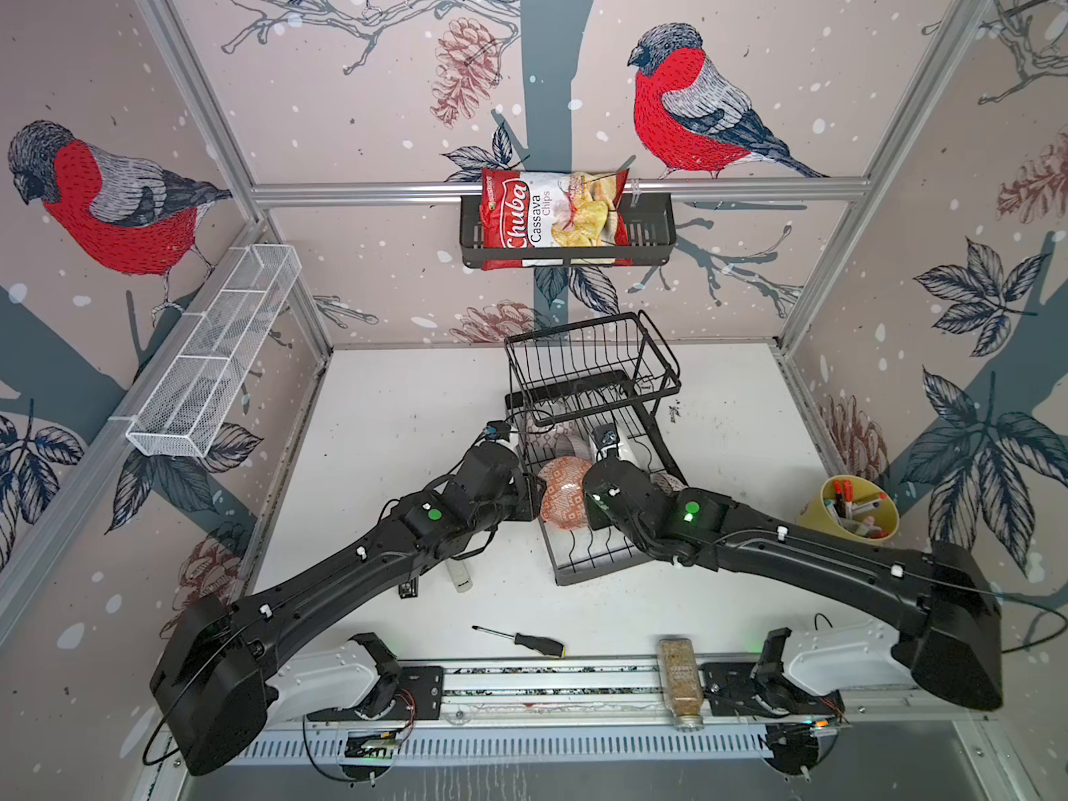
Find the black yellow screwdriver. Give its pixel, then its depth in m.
(554, 649), 0.774 m
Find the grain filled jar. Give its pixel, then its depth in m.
(679, 682), 0.713 m
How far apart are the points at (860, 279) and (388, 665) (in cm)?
110.2
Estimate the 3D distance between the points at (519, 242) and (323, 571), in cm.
63.8
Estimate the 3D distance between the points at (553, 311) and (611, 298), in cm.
14.6
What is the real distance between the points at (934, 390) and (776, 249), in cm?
43.0
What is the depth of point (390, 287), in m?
1.146
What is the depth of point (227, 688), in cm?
38.4
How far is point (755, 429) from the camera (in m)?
1.069
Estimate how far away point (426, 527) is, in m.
0.558
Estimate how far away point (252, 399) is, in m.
0.986
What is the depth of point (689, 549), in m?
0.531
